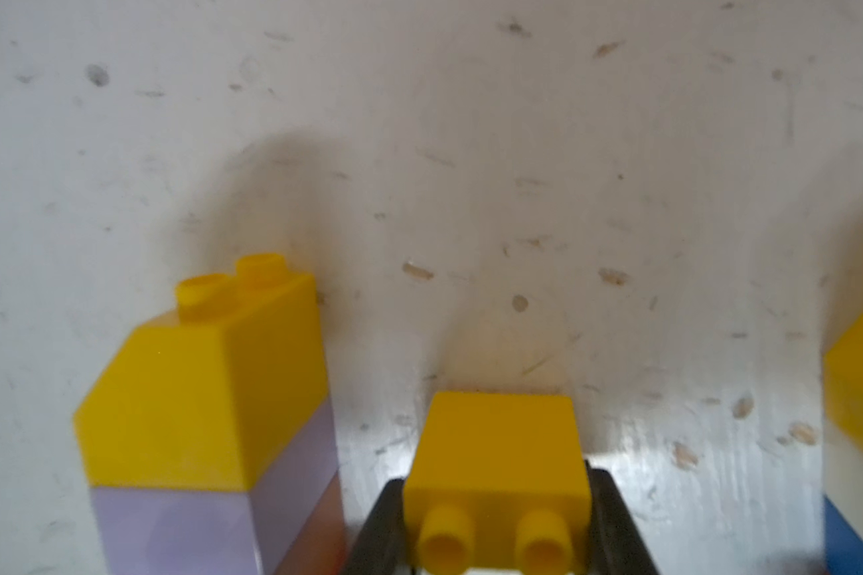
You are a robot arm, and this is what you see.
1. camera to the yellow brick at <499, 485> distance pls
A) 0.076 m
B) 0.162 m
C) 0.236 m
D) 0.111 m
A
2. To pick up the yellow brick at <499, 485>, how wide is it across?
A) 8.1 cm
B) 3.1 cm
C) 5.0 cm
B
